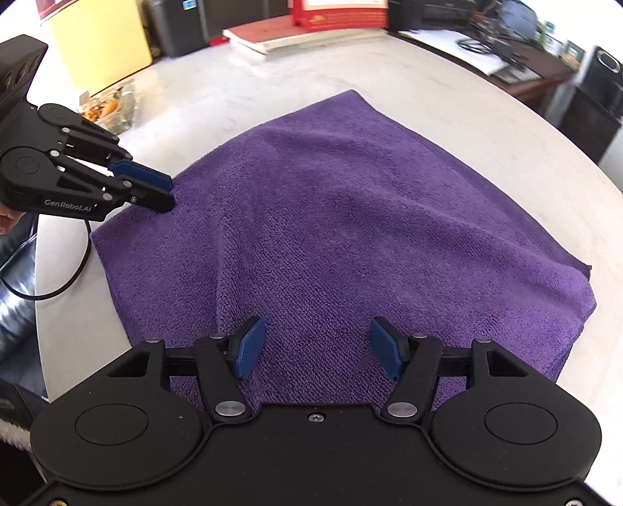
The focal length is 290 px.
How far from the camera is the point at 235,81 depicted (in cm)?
37.2

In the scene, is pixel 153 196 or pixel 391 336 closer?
pixel 391 336

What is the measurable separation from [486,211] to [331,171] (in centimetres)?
14.4

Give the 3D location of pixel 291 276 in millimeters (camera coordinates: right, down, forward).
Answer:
(-15, 12, 175)

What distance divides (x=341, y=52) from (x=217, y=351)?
0.53 metres

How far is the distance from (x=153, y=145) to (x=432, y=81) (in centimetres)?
41.5

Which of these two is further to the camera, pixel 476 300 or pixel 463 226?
pixel 463 226

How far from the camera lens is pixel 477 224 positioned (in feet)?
0.65

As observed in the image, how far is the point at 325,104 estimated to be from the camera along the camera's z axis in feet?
1.02

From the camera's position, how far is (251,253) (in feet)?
0.60

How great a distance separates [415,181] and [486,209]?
7.1 centimetres

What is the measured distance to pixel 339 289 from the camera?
0.557ft

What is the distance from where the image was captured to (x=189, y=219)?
0.665 ft

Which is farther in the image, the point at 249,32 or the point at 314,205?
the point at 249,32

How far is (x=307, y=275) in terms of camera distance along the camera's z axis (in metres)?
0.17

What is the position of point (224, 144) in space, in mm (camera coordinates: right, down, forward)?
(-92, -113, 267)

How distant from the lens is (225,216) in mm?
201

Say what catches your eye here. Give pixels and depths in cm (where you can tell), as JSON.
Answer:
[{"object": "purple towel", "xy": [351, 214], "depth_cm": 19.8}, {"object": "black cable", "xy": [58, 290]}]
